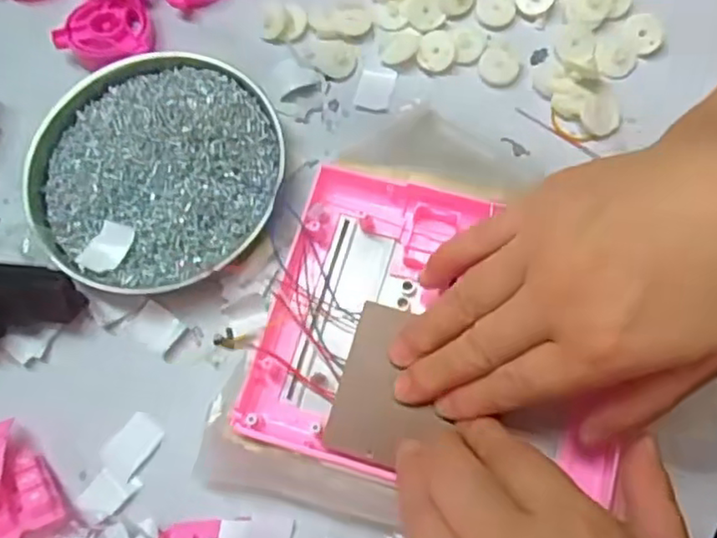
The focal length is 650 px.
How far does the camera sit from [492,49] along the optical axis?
1.217 ft

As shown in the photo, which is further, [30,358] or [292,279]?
[30,358]

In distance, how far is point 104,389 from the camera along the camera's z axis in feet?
1.12

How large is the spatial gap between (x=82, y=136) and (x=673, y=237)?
30.7cm

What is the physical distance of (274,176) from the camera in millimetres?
355

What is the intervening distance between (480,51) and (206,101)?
6.26 inches

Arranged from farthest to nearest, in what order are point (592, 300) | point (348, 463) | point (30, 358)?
point (30, 358) → point (348, 463) → point (592, 300)

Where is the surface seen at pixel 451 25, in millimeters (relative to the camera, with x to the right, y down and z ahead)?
(56, -146, 387)

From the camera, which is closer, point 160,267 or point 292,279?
point 292,279

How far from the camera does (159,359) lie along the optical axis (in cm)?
34.0

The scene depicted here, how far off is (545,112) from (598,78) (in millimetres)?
38

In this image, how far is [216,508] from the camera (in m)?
0.31

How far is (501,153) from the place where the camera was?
36.0 centimetres

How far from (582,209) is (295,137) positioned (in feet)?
0.64

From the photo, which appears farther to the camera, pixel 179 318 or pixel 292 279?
pixel 179 318

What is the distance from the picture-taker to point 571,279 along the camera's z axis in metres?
0.22

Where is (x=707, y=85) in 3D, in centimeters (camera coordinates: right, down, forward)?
(19.7, -10.3, 35.7)

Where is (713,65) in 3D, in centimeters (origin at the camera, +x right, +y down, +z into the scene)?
(20.0, -11.5, 35.7)

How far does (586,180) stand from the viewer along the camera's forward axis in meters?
0.23

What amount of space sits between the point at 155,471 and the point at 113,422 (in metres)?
0.04

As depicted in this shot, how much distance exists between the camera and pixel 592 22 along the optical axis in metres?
0.37

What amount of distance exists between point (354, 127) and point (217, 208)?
0.09 meters

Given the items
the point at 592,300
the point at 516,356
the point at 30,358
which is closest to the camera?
the point at 592,300
